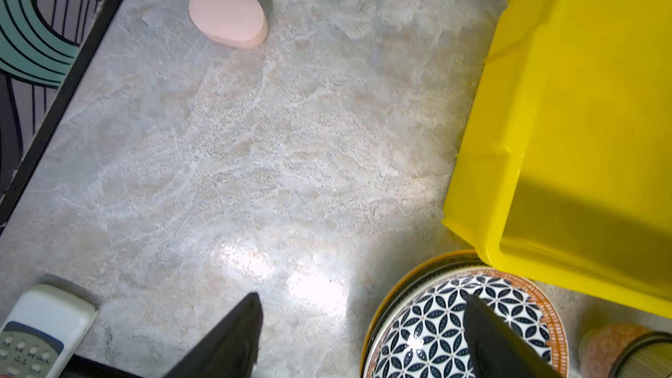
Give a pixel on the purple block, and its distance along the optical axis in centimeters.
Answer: Not in this picture
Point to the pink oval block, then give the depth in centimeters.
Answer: (x=226, y=16), 21.4 centimeters
